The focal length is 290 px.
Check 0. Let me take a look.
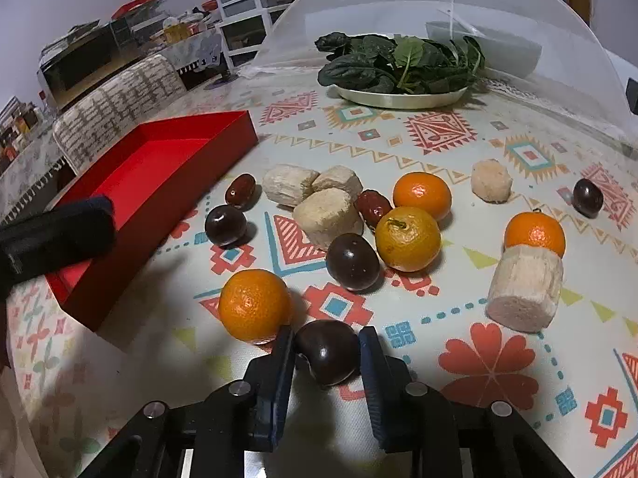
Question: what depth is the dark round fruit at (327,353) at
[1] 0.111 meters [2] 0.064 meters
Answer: [1] 0.111 meters

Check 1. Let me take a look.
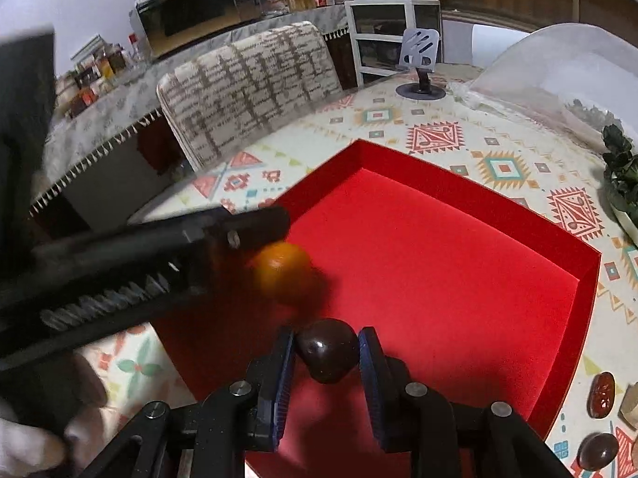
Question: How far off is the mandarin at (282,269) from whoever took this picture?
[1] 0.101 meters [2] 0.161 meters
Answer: [2] 0.161 meters

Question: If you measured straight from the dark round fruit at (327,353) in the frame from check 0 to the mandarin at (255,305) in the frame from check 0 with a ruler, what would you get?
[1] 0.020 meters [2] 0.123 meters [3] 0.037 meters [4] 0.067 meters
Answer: [3] 0.037 meters

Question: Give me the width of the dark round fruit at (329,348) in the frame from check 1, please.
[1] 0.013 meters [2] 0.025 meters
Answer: [2] 0.025 meters

